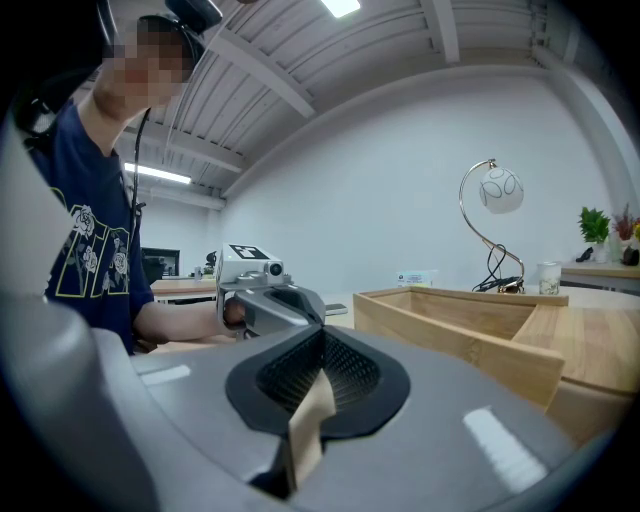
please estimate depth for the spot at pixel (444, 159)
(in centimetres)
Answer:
86.7 cm
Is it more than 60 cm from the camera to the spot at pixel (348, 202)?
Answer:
Yes
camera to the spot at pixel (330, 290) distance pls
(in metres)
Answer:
1.449 m
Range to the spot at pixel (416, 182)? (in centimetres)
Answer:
100.6 cm
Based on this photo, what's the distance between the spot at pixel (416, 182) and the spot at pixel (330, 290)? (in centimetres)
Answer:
121.2 cm
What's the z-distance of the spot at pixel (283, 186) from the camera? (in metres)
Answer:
1.916 m
